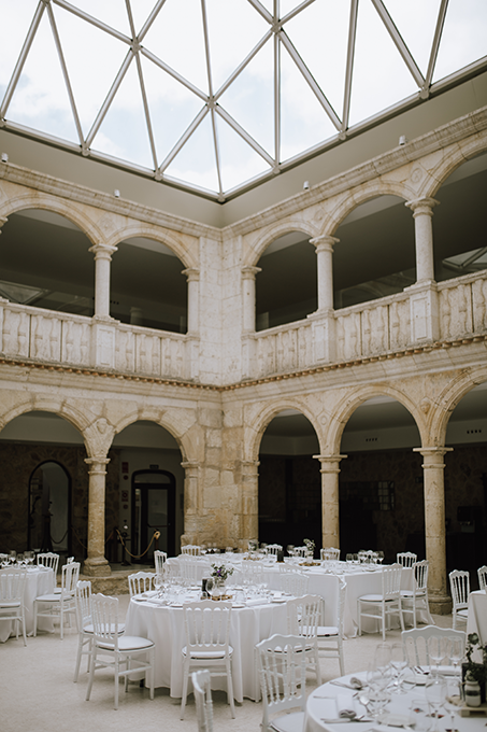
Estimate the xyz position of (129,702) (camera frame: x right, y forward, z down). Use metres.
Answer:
(-0.91, 5.22, 2.67)

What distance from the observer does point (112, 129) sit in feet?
35.2

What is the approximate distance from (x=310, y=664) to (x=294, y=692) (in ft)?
4.98

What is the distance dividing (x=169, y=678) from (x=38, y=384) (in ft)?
19.3

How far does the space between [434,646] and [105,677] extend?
2929 mm

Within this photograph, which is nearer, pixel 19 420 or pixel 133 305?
pixel 19 420

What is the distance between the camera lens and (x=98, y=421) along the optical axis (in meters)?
10.8

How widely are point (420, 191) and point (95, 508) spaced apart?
698cm

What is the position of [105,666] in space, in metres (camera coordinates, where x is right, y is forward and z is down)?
(-1.17, 5.59, 2.56)

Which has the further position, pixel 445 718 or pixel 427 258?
pixel 427 258

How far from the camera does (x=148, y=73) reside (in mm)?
10359

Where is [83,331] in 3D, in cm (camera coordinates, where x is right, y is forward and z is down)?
(-264, 1080, -58)

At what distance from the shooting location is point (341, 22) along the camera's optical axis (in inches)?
365

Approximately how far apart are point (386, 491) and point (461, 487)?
185cm

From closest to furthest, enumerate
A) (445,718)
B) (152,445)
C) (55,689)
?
(445,718) → (55,689) → (152,445)

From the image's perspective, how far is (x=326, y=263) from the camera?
1084 centimetres

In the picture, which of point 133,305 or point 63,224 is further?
point 133,305

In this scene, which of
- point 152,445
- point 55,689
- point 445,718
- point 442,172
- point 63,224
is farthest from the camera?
point 152,445

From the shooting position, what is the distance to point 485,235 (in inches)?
467

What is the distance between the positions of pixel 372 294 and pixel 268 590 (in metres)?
9.79

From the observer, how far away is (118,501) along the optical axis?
14.8 meters

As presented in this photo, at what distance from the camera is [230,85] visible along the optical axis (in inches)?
421

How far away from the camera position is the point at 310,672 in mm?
5945
